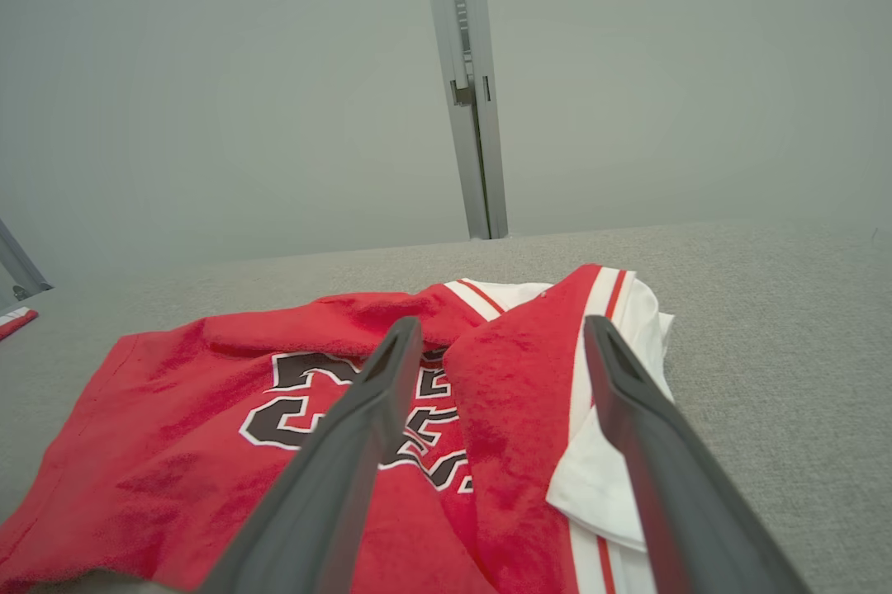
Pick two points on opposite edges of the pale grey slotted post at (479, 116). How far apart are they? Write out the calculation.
Physical size ≈ 7.3 cm
Opposite edges: (450, 120), (496, 115)
Apparent size = √((496 − 450)² + (120 − 115)²) = 46 px
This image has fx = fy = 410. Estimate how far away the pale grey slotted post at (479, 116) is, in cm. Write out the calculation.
Depth = focal length × physical size ÷ apparent size = 410 × 7.3 ÷ 46 = 65.1 cm
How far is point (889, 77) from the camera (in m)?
0.560
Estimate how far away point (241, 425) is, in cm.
22.2
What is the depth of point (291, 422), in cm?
22.4
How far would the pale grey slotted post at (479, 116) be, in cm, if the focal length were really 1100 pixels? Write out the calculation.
Depth = focal length × physical size ÷ apparent size = 1100 × 7.3 ÷ 46 = 174.6 cm
